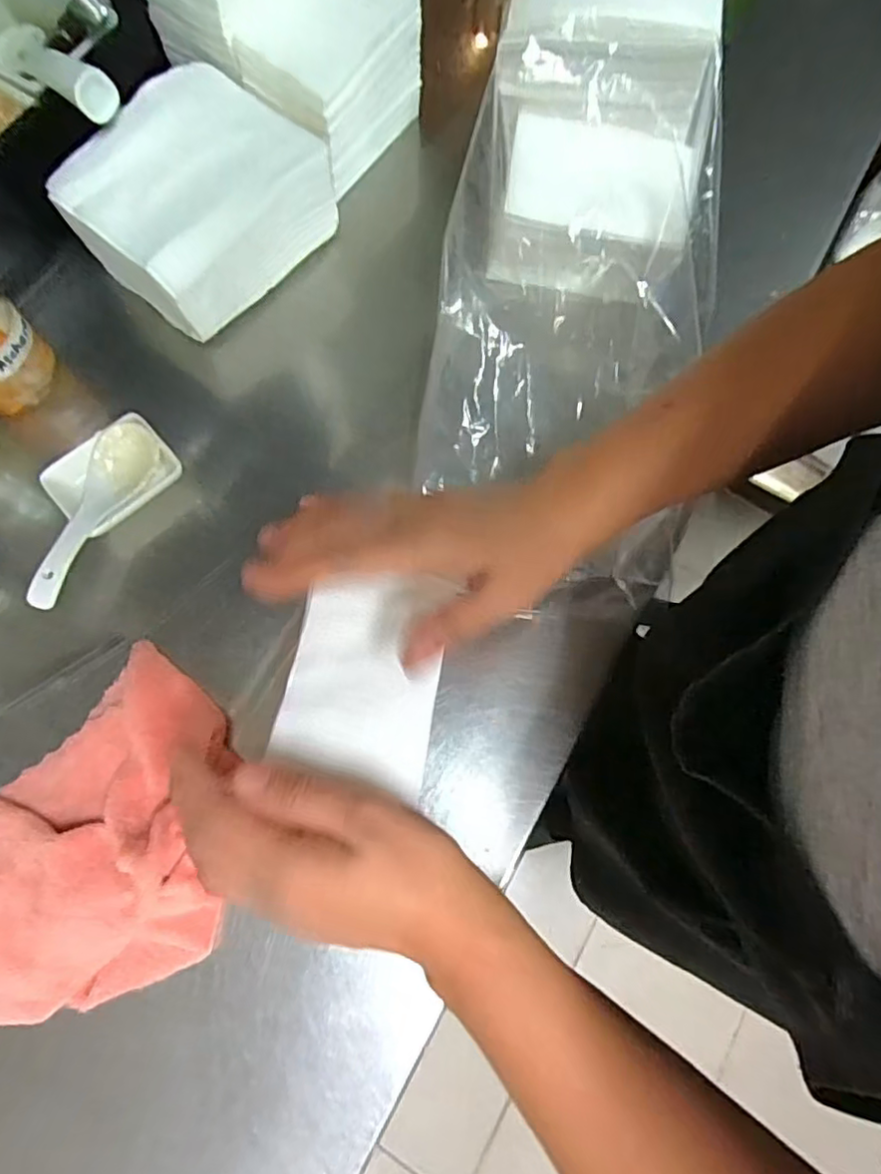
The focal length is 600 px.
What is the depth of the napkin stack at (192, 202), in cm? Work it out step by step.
Opposite edges: (119, 284), (289, 119)
Physical span parallel to the image plane ~ 17.3 cm
Span in the image = sqrt((289 - 119)**2 + (284 - 119)**2) = 237 px
Distance from the camera = focal length * physical span / span in the image = 600 * 17.3 / 237 = 43.8 cm
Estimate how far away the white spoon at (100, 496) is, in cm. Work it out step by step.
Opposite edges: (153, 431), (25, 599)
Physical span parallel to the image plane ~ 14.0 cm
Span in the image = sqrt((153 - 25)**2 + (599 - 431)**2) = 211 px
Distance from the camera = focal length * physical span / span in the image = 600 * 14.0 / 211 = 39.8 cm
